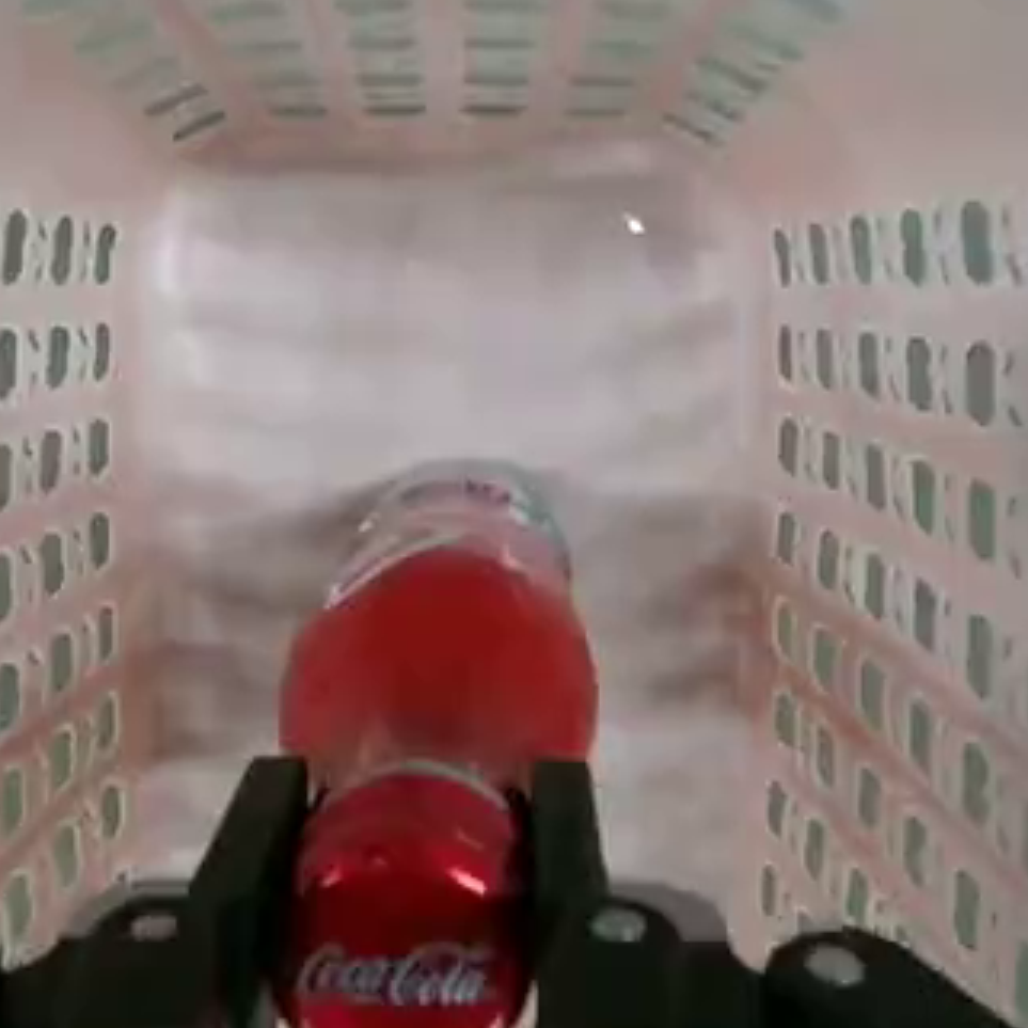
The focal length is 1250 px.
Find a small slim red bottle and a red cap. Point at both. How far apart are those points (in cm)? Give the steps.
Small slim red bottle: at (437, 677), depth: about 16.7 cm
Red cap: at (401, 981), depth: about 11.8 cm
Gap across the image: about 1.9 cm
Depth gap = 16.7 - 11.8 = 4.9 cm
Total distance = sqrt(gap across the image^2 + depth gap^2) = sqrt(1.9^2 + 4.9^2) = 5.3 cm
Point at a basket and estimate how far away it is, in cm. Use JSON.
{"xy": [139, 100], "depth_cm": 24.3}
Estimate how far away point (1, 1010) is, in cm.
10.5
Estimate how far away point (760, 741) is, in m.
0.311
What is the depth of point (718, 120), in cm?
26.7
